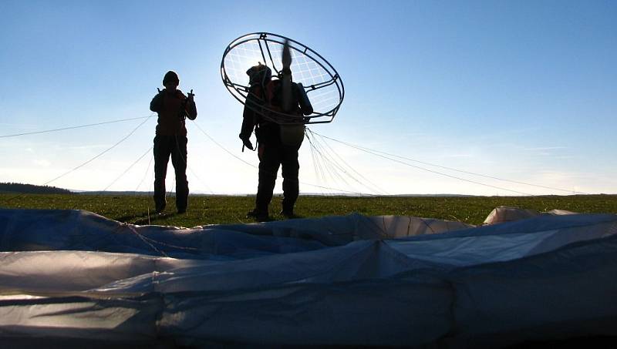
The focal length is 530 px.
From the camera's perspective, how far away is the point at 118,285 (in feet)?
7.80

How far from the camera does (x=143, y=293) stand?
6.71ft

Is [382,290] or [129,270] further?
[129,270]

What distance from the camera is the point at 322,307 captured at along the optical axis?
2.05 metres

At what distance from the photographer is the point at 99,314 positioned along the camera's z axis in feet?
6.57

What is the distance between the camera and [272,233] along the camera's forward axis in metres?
4.50

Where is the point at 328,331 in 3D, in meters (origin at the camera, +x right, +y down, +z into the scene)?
(0.08, 0.60, 2.01)

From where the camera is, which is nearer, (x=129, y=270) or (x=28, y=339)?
(x=28, y=339)

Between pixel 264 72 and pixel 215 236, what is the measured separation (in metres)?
3.75

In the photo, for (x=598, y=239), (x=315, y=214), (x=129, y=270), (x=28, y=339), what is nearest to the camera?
(x=28, y=339)

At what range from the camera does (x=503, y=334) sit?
2174 mm

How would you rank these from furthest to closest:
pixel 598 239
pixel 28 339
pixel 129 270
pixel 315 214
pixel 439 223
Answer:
pixel 315 214, pixel 439 223, pixel 129 270, pixel 598 239, pixel 28 339

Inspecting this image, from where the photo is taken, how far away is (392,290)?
2.09 meters

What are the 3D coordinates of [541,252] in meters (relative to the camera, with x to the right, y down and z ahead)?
(1.11, 0.37, 2.53)

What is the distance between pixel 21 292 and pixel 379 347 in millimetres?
1427

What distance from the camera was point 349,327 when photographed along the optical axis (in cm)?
202

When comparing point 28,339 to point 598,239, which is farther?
point 598,239

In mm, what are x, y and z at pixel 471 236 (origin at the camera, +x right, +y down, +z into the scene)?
(1018, 385, 3305)

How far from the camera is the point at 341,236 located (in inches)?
184

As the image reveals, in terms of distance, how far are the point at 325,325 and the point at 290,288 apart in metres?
0.20

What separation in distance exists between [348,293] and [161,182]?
23.4 feet

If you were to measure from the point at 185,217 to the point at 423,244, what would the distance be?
17.4ft

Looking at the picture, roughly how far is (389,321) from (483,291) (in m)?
0.42
